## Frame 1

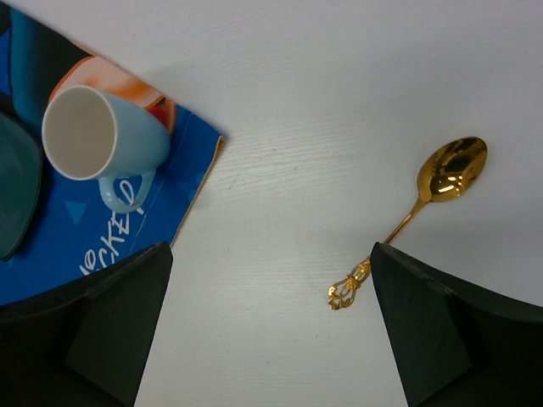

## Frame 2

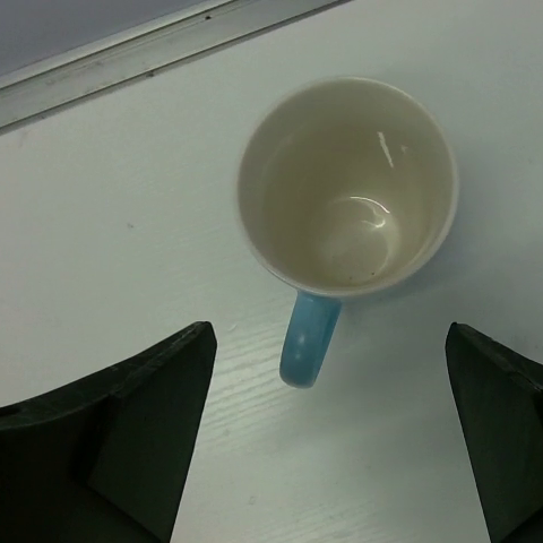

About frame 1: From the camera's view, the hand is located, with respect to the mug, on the right.
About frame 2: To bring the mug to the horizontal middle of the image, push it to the left.
